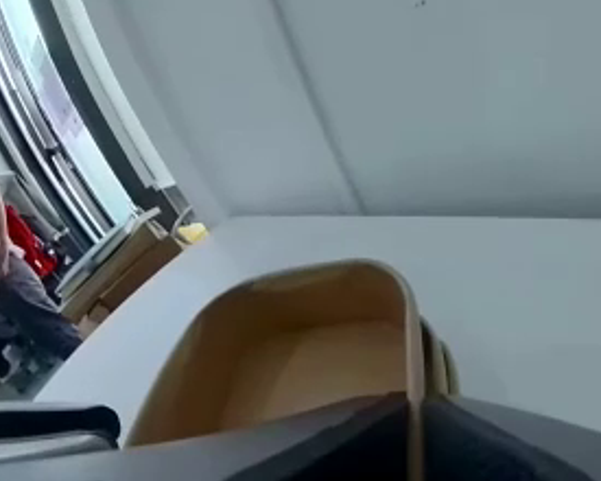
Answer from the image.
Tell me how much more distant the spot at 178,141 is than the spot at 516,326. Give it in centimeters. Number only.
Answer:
40.8
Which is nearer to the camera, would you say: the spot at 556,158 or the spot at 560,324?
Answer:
spot at 560,324
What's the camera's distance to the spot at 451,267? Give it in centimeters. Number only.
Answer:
27.4
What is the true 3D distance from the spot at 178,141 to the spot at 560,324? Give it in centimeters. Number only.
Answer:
63.0
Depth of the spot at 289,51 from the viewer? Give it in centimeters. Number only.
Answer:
38.2
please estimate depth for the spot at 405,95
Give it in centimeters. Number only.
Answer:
33.0
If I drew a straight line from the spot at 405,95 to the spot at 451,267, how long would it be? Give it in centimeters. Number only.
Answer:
19.7
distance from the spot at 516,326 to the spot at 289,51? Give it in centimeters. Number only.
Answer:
38.9
